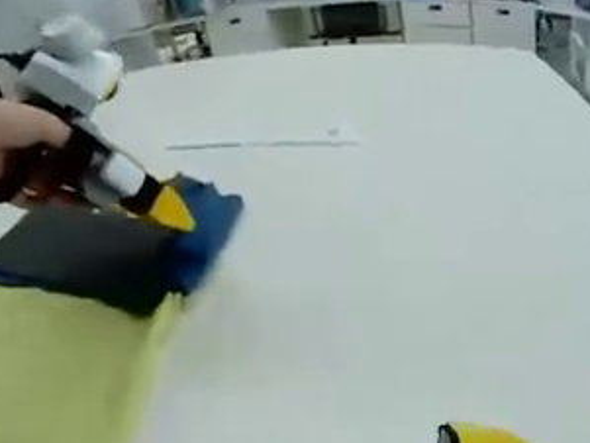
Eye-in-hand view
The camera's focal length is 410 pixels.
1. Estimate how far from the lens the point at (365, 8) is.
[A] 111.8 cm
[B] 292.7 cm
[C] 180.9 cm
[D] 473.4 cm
[B] 292.7 cm
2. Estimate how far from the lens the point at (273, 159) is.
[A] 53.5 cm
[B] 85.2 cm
[A] 53.5 cm
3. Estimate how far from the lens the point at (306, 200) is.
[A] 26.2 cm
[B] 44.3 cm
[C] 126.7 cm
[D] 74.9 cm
[B] 44.3 cm
